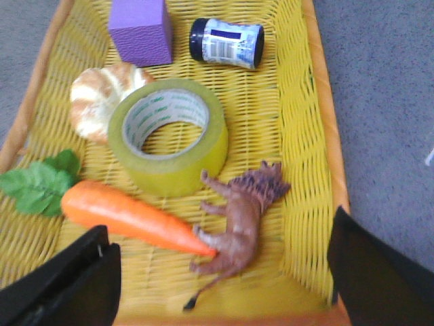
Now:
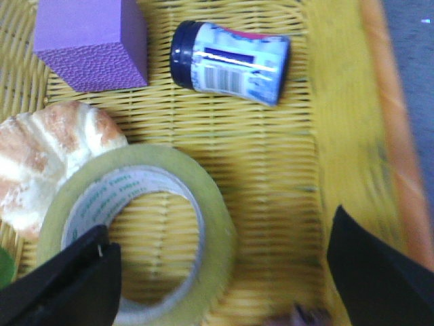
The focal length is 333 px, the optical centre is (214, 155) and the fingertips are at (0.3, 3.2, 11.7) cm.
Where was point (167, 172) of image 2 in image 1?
[187, 90]
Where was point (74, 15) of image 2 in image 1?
[134, 10]
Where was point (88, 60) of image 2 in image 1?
[139, 38]
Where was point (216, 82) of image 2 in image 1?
[217, 52]
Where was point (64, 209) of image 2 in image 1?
[124, 111]
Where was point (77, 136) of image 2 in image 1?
[130, 79]
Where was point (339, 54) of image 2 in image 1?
[292, 36]
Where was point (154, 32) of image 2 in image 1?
[176, 34]
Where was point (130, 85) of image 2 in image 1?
[160, 62]
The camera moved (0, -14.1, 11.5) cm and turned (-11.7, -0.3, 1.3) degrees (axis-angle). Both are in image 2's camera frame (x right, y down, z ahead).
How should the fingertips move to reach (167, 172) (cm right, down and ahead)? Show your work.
Same point in image 1: (187, 90)
Lens distortion: small
Corrected for the turn = (187, 90) rotated by (11.7, 0.3, -1.3) degrees = (185, 16)
Disparity in y = 16 - 172 = -156 px
Pixels from centre = 16 - 155 = -139 px
Depth = (focal length × move down - pixels from centre × move ahead) / disparity = (333 × (-14.1) - (-139) × 11.5) / (-156) = (-4695.3 - (-1598.5)) / (-156) = -3096.8 / (-156) = 19.9 cm
Right of the camera = (x - centre x) × depth / focal length = (167 - 214) × 19.9 / 333 = -2.8 cm
Down from the camera = (y - centre y) × depth / focal length = (172 - 155) × 19.9 / 333 = 1.0 cm
From the fingertips = (right, down, depth) - fingertips = (-2.8, 1.0, 19.9) - (0.3, 3.2, 11.7) = (-3.1, -2.2, 8.2) cm
Between the fingers? no
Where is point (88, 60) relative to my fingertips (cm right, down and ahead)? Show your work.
Same point in image 1: (139, 38)
Lens distortion: small
Corrected for the turn = (139, 38) rotated by (11.7, 0.3, -1.3) degrees = (130, -43)
Disparity in y = -43 - 60 = -103 px
Pixels from centre = -43 - 155 = -198 px
Depth = (focal length × move down - pixels from centre × move ahead) / disparity = (333 × (-14.1) - (-198) × 11.5) / (-103) = (-4695.3 - (-2277)) / (-103) = -2418.3 / (-103) = 23.5 cm
Right of the camera = (x - centre x) × depth / focal length = (88 - 214) × 23.5 / 333 = -8.9 cm
Down from the camera = (y - centre y) × depth / focal length = (60 - 155) × 23.5 / 333 = -6.7 cm
From the fingertips = (right, down, depth) - fingertips = (-8.9, -6.7, 23.5) - (0.3, 3.2, 11.7) = (-9.2, -9.9, 11.8) cm
Between the fingers? no
